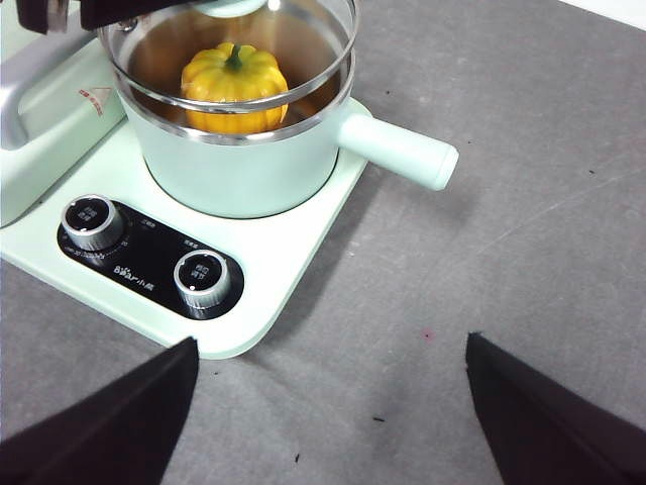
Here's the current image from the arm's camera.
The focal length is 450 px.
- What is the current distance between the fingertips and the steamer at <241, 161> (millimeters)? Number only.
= 181
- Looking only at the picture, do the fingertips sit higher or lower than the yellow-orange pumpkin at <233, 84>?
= lower
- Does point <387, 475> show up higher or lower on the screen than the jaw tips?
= lower
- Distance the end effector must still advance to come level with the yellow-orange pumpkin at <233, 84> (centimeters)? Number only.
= 24.5
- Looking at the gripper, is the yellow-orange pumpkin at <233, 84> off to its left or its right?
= left
